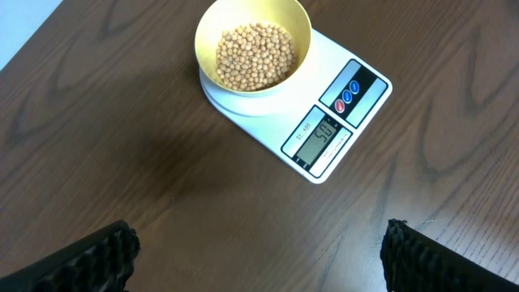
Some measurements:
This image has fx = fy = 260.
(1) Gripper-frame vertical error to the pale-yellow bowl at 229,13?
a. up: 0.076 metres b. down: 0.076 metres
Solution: a. up: 0.076 metres
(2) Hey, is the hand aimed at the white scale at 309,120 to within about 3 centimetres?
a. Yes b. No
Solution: b. No
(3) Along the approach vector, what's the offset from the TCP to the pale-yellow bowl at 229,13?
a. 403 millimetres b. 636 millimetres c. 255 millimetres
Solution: c. 255 millimetres
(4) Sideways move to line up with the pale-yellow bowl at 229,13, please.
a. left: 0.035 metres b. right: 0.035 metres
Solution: a. left: 0.035 metres
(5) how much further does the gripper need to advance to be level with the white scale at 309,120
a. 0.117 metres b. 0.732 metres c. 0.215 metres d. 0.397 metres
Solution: c. 0.215 metres
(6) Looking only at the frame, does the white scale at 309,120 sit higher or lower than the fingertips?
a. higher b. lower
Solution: a. higher
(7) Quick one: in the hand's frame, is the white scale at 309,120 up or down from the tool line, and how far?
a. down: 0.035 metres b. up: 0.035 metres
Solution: a. down: 0.035 metres
